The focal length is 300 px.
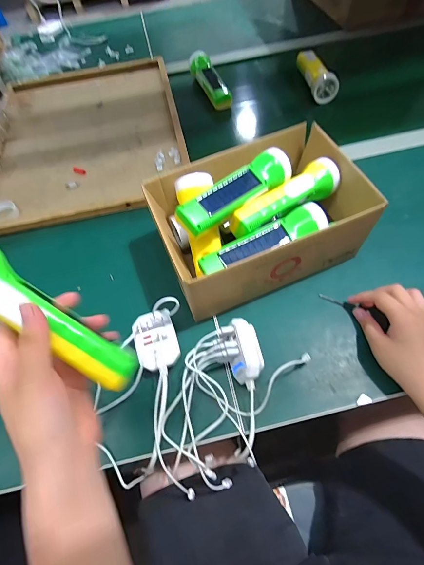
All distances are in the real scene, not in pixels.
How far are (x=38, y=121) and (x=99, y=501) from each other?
0.783 m

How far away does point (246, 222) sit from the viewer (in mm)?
378

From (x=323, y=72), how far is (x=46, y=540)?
2.789ft

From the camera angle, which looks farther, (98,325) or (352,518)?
(352,518)

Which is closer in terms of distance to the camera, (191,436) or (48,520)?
(48,520)

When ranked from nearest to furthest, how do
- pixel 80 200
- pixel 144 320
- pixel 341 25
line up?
pixel 144 320, pixel 80 200, pixel 341 25

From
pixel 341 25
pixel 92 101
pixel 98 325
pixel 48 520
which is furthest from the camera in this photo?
pixel 341 25

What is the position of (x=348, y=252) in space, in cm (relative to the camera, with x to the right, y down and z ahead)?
(19.8, -4.4, 44.0)

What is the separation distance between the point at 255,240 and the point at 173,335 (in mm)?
162

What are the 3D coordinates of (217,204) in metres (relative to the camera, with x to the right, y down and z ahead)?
(0.006, -0.095, 0.371)

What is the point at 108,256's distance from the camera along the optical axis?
1.615ft

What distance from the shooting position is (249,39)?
808 mm

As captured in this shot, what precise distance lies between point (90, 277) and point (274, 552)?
1.501 feet

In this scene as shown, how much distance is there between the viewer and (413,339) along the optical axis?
0.340m

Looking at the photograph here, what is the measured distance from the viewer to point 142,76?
75.2 centimetres

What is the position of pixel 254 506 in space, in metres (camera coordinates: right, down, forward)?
(0.059, 0.314, 0.426)

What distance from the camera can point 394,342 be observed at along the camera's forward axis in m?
0.353

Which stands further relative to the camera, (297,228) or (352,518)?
(352,518)

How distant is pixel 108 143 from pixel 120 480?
2.000 feet

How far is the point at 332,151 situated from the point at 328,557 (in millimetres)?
549

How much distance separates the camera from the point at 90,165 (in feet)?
1.999

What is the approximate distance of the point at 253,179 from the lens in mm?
392

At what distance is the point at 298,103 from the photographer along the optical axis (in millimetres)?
697
